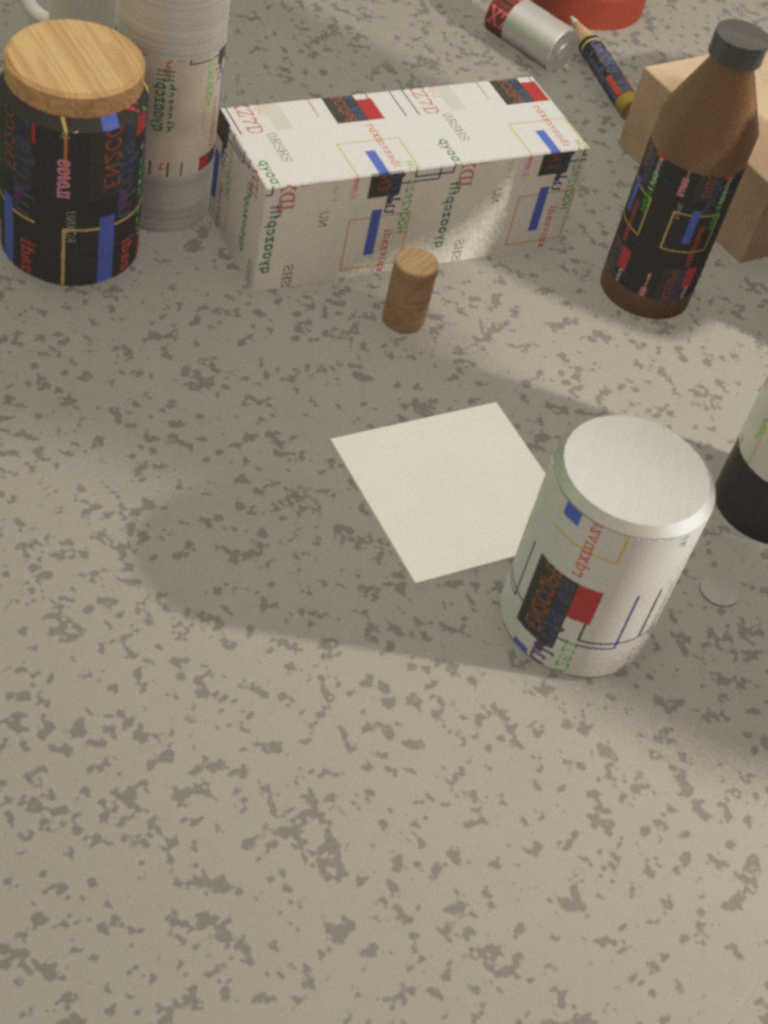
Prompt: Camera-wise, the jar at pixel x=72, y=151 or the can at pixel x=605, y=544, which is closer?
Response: The can.

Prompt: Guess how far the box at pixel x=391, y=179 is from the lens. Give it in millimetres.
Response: I'd say 850 millimeters.

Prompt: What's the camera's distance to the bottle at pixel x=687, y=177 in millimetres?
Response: That's 844 millimeters.

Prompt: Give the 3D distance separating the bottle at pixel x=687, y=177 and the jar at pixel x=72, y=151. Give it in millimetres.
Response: That's roughly 334 millimeters.

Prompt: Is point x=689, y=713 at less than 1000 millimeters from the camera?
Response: yes

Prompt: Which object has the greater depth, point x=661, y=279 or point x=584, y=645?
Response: The farther one is point x=661, y=279.

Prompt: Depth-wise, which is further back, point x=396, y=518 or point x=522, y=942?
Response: Looks like point x=396, y=518.

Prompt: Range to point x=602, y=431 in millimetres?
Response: The camera is 681 millimeters from point x=602, y=431.

